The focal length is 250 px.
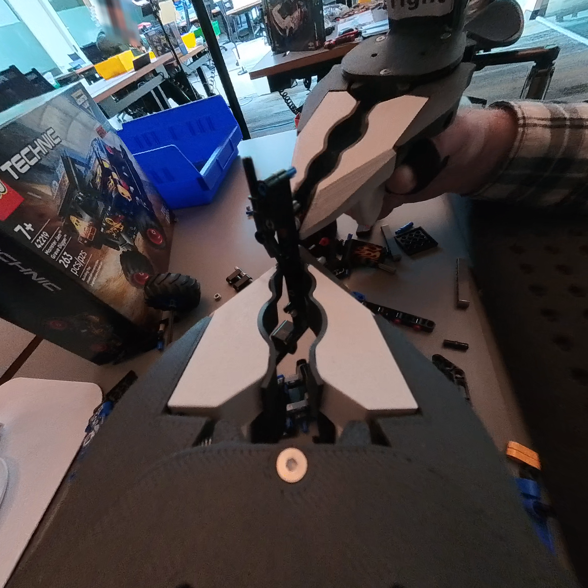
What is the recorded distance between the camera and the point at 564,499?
126 mm

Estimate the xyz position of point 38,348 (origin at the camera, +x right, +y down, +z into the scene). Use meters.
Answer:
(-0.325, 0.069, 0.314)

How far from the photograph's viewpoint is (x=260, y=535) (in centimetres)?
4.1

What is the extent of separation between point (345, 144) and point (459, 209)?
0.192m

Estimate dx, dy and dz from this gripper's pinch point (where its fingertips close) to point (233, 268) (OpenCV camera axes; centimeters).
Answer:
(-7.7, -1.8, 16.3)

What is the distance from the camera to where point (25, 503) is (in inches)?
7.78

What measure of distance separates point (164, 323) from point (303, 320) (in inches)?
7.96

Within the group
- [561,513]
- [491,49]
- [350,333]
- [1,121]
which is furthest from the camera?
[491,49]

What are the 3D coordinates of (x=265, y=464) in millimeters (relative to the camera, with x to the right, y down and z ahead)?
(-6, 34, 49)

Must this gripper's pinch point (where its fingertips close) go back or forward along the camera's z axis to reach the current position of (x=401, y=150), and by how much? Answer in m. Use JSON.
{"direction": "back", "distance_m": 0.023}

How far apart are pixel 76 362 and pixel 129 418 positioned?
306 millimetres

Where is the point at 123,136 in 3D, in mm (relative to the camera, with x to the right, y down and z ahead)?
(-379, -349, 547)

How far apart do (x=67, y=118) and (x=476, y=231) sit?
418 mm

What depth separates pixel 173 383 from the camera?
6.9 cm

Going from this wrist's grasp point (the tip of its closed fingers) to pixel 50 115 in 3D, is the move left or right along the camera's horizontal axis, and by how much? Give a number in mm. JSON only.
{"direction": "left", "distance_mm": 224}

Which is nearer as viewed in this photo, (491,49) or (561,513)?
(561,513)

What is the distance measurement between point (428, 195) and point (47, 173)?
0.321m

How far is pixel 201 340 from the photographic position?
0.275ft

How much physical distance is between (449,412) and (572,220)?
0.273m

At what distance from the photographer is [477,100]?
107.9 centimetres

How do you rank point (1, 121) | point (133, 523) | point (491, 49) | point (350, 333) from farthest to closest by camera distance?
point (491, 49), point (1, 121), point (350, 333), point (133, 523)

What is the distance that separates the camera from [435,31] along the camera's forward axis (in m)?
0.151

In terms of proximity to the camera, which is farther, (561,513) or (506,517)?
(561,513)

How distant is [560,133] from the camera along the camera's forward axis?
0.191m

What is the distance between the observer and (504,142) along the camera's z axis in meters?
0.197

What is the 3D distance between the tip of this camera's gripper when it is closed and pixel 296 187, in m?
0.046

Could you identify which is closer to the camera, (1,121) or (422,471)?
(422,471)
